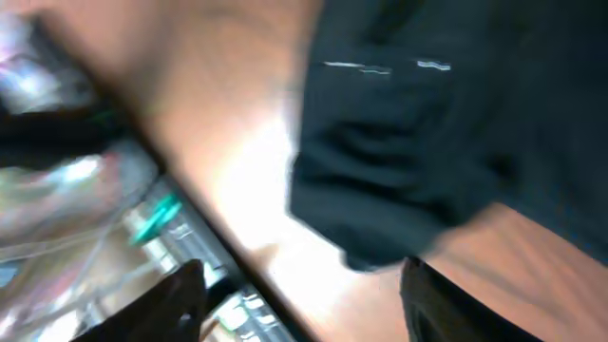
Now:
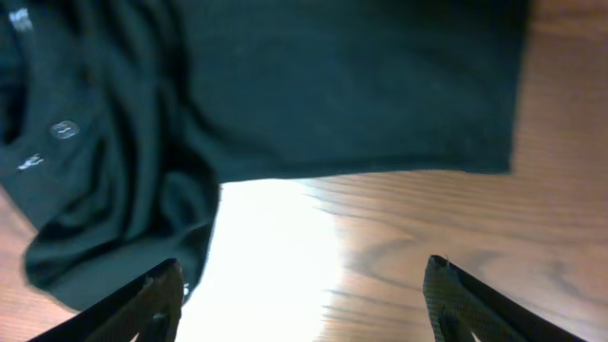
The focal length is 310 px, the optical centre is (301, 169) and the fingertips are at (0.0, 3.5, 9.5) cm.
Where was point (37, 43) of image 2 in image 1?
out of view
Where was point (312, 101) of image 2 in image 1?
out of view
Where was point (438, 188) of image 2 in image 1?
out of view
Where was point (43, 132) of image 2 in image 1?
[408, 55]
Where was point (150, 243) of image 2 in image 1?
[419, 217]
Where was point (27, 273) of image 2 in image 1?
[296, 158]
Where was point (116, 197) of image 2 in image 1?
[432, 160]
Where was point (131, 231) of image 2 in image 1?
[415, 195]
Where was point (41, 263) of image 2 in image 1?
[309, 159]
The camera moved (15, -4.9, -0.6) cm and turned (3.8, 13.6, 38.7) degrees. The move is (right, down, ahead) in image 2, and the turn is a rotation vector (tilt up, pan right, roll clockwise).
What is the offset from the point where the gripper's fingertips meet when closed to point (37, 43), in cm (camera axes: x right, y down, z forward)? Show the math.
In image 1: out of view, so can't triangulate
Depth ≈ 19.8 cm
Right of the camera ≈ -17.1 cm
Down from the camera ≈ -8.2 cm
From the fingertips = (right, down, depth) - fingertips = (-17.1, -8.2, 19.8) - (0.0, 3.5, 9.5) = (-17.1, -11.7, 10.3) cm
Between the fingers? no
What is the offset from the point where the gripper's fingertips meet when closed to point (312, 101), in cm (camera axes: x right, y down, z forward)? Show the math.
In image 1: out of view, so can't triangulate
Depth ≈ 24.2 cm
Right of the camera = (x - centre x) × depth / focal length = (312 - 301) × 24.2 / 310 = 0.9 cm
Down from the camera = (y - centre y) × depth / focal length = (101 - 169) × 24.2 / 310 = -5.3 cm
From the fingertips = (right, down, depth) - fingertips = (0.9, -5.3, 24.2) - (0.0, 3.5, 9.5) = (0.9, -8.8, 14.7) cm
Between the fingers? no
